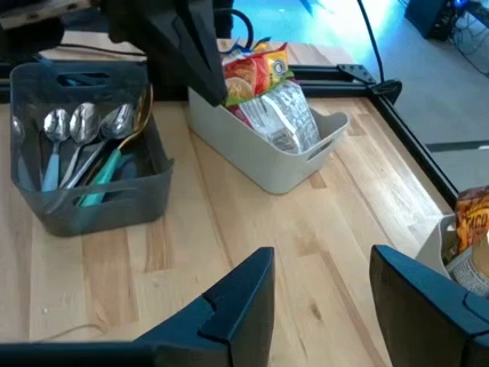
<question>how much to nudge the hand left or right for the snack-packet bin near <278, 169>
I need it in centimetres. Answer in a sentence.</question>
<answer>To line the gripper up with the snack-packet bin near <278, 169>, it needs to move 3.1 centimetres left.</answer>
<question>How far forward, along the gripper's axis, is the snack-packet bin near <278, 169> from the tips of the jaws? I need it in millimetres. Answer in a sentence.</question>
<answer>Moving straight along its axis, the tool tip reaches the level of the snack-packet bin near <278, 169> after 339 millimetres.</answer>
